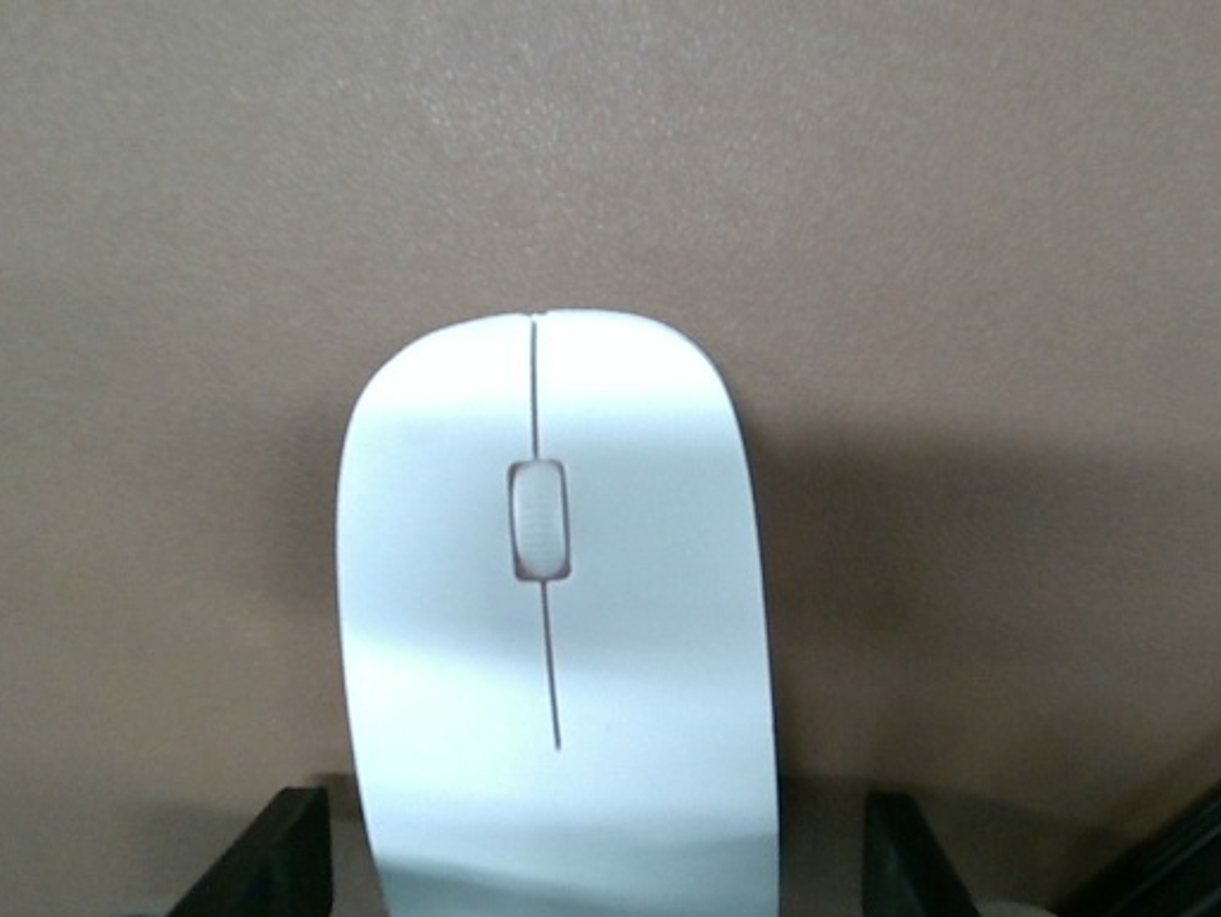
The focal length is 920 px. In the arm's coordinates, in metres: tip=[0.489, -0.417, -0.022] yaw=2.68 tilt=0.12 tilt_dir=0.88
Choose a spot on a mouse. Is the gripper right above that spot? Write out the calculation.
Mouse: pixel (549, 585)
Going straight down, the gripper lands at: (598, 814)
Offset right in the image ≈ -0.002 m
Offset up in the image ≈ 0.054 m
Image right, in the arm's axes = (cos(yaw), sin(yaw)) = (cos(2.68), sin(2.68)) = (-0.895, 0.445)
Image up, in the arm's axes = (-sin(yaw), cos(yaw)) = (-0.445, -0.895)
Move = offset right × image right + offset up × image up = -0.002 × (-0.895, 0.445) + 0.054 × (-0.445, -0.895) = (-0.022, -0.049) m
Target = tip + move = (0.489, -0.417) + (-0.022, -0.049) = (0.467, -0.466) m
Length of the move = √((-0.022)² + (-0.049)²) = 0.054 m
Lined up (within 0.02 m)? 0.054 ≥ 0.02, so no
